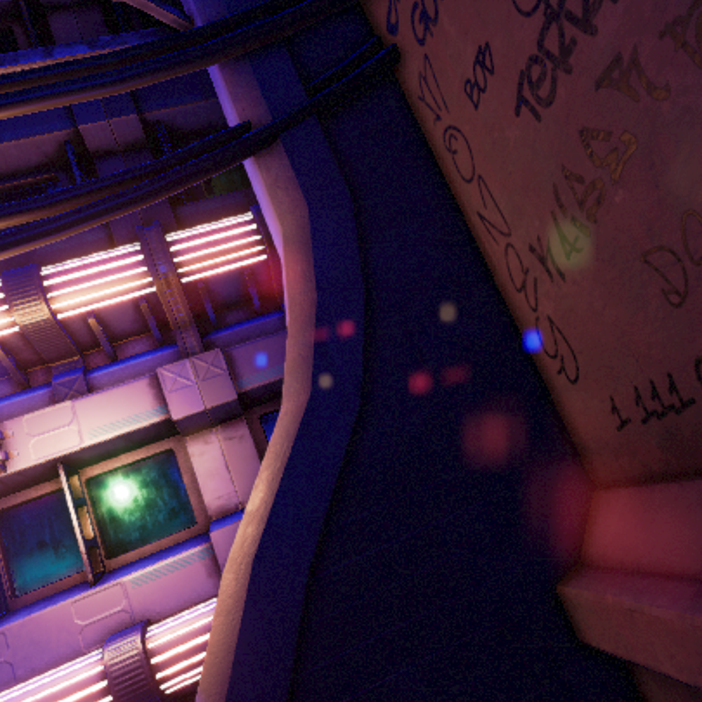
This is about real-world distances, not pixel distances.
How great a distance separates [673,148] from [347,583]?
3590 millimetres

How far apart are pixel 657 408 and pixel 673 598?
118cm

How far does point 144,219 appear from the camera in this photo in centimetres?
813

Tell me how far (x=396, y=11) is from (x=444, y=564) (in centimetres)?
499

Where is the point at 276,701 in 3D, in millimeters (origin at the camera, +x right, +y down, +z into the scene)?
(-489, 2331, 3722)

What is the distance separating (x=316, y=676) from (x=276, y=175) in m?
4.08

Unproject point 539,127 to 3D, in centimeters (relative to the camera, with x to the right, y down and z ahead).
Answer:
(133, -157, 383)

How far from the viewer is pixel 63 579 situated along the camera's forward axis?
7.26m

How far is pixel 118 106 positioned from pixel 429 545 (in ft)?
26.0

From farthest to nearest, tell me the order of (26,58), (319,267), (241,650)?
(26,58), (319,267), (241,650)

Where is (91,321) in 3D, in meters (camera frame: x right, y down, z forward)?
(-3.41, -0.39, 7.49)

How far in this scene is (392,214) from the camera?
17.1 ft

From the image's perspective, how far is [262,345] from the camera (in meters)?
7.91

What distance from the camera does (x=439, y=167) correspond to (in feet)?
17.8

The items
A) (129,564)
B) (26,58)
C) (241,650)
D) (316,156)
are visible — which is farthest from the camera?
(129,564)

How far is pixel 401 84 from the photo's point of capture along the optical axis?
18.5 feet

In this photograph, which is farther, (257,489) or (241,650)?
(257,489)

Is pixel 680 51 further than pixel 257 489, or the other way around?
pixel 257 489

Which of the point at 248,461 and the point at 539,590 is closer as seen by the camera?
the point at 539,590

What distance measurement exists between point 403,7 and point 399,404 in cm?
364

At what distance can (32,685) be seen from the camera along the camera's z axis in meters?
6.05

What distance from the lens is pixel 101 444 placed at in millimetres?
7357

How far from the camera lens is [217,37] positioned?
529 centimetres
